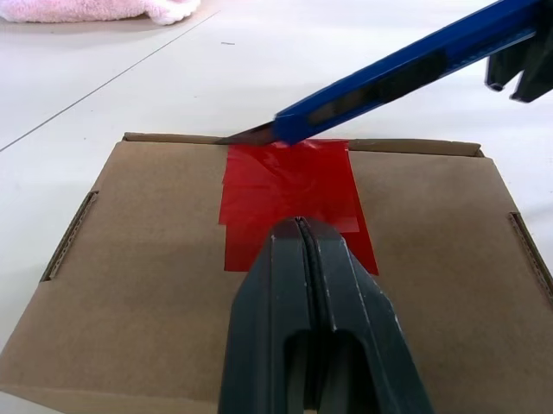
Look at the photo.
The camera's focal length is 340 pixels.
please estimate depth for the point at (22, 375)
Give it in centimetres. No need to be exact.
It's roughly 8 cm from the lens.
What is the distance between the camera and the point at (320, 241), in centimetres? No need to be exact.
Roughly 7 cm from the viewpoint.
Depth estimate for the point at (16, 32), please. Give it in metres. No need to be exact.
That's 0.32 m.
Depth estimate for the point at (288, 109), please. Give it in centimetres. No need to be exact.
The point at (288, 109) sits about 12 cm away.
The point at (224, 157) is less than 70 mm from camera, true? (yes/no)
No.
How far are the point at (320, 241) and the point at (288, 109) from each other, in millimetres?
About 64 mm, straight-line.
